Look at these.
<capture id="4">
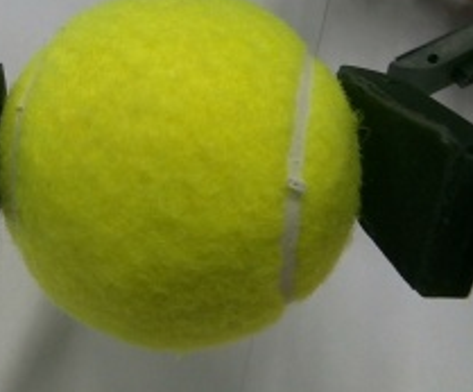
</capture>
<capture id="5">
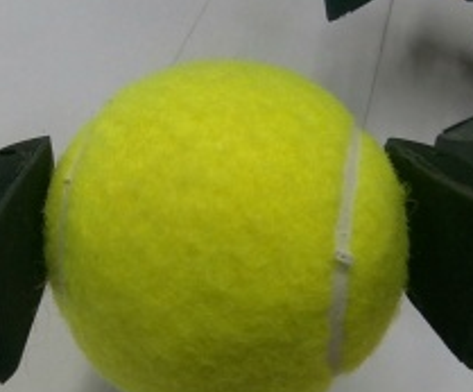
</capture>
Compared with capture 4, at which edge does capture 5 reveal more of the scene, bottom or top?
top
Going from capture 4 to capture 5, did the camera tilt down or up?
up
